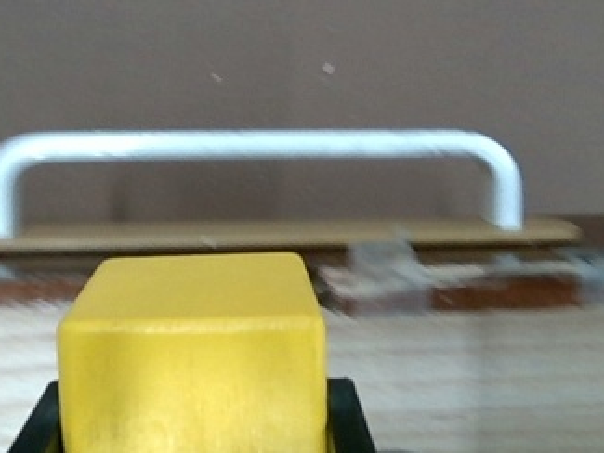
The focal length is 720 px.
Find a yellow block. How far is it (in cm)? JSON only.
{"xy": [190, 409], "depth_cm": 13.5}
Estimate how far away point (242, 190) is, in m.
0.363
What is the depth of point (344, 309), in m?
0.184
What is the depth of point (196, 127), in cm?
35.8
